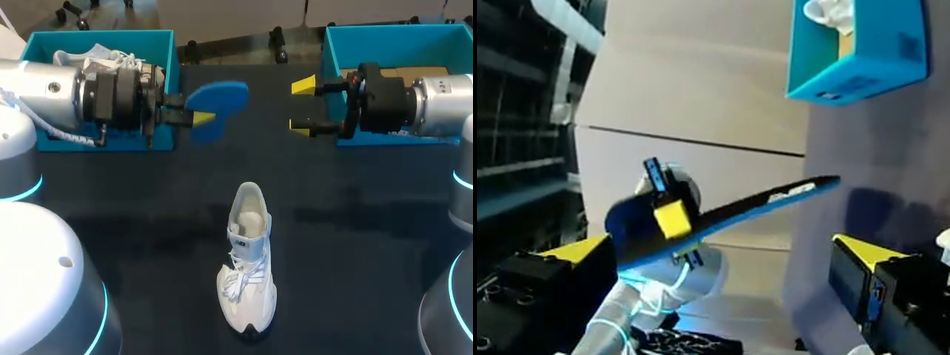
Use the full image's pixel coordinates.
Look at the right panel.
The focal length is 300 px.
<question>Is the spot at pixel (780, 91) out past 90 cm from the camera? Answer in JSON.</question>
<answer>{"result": true}</answer>
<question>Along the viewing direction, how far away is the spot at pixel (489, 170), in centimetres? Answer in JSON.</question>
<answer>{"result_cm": 383}</answer>
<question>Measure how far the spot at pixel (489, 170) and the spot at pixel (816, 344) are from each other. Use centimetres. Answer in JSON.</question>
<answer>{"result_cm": 500}</answer>
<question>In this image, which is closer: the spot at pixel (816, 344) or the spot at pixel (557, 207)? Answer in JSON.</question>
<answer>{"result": "spot at pixel (816, 344)"}</answer>
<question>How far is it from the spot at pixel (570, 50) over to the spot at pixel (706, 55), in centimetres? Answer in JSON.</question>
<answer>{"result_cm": 424}</answer>
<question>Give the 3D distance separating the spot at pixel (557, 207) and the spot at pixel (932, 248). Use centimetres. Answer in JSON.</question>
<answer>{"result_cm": 631}</answer>
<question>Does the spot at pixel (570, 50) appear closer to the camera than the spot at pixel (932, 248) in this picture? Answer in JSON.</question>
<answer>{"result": false}</answer>
